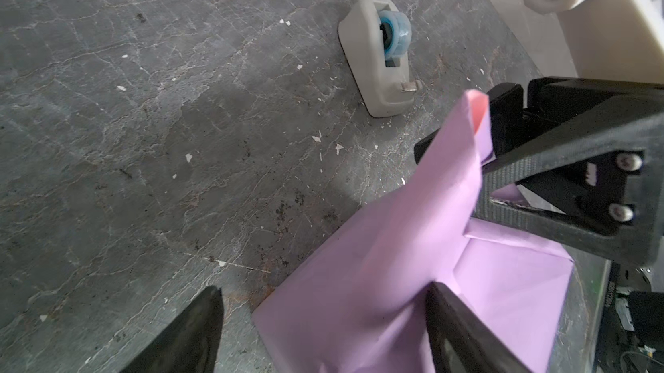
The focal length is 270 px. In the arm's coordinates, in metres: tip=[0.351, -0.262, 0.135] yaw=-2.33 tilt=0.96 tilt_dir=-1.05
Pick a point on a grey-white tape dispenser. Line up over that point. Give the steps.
Grey-white tape dispenser: pixel (378, 59)
Going straight down, the gripper lands at: (258, 295)
Error right in the picture ≈ 0.096 m
Error up in the picture ≈ 0.205 m
Picture right, in the arm's axes = (cos(yaw), sin(yaw)) = (cos(-2.33), sin(-2.33)) = (-0.688, -0.725)
Picture up, in the arm's axes = (-sin(yaw), cos(yaw)) = (0.725, -0.688)
Move = error right × picture right + error up × picture up = 0.096 × (-0.688, -0.725) + 0.205 × (0.725, -0.688) = (0.083, -0.211) m
Target = tip + move = (0.351, -0.262) + (0.083, -0.211) = (0.434, -0.473) m
Length of the move = √(0.083² + (-0.211)²) = 0.227 m
Lined up to begin with (within 0.02 m)? 0.227 ≥ 0.02, so no
